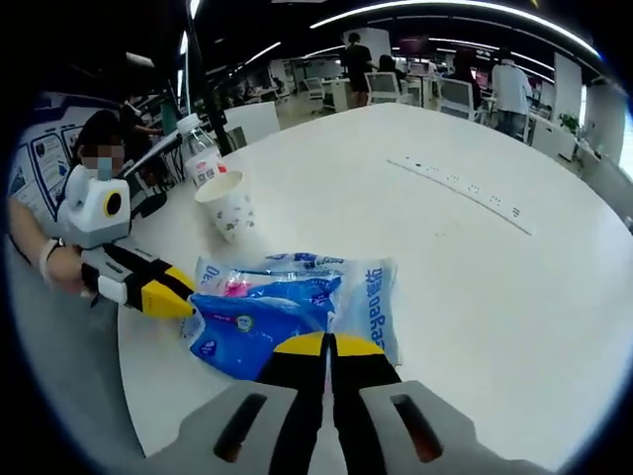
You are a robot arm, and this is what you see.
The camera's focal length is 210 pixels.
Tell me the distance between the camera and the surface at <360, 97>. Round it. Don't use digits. two hundred sixty-six centimetres
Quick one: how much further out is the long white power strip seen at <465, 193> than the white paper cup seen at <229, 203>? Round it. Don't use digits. five centimetres
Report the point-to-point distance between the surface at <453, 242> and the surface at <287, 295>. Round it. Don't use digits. nineteen centimetres
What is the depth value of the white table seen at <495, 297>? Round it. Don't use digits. fifteen centimetres
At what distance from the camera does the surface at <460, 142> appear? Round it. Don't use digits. forty-two centimetres
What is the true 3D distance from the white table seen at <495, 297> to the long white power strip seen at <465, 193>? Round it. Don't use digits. eighteen centimetres
